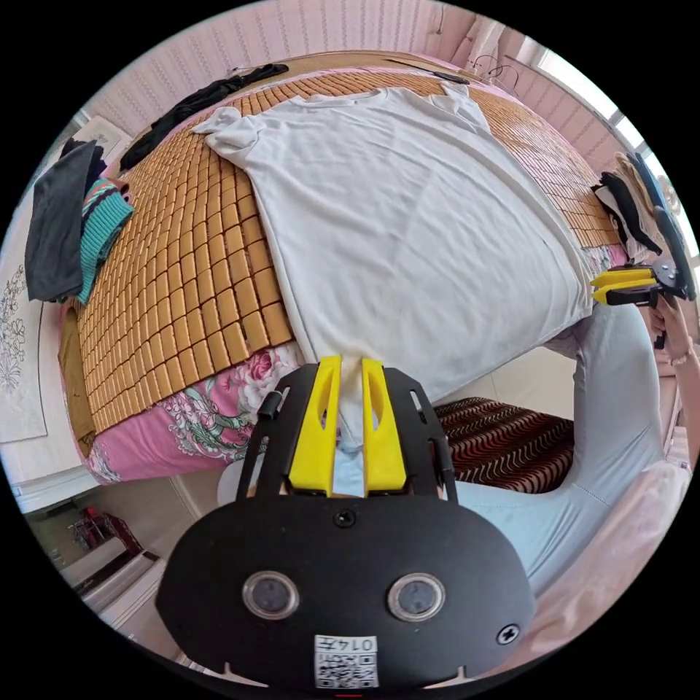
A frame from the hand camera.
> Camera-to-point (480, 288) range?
From the lens, point (480, 288) is about 20.0 centimeters away.
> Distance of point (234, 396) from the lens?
Point (234, 396) sits 20.1 centimeters from the camera.
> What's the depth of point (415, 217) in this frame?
From the lens, point (415, 217) is about 20.0 centimeters away.
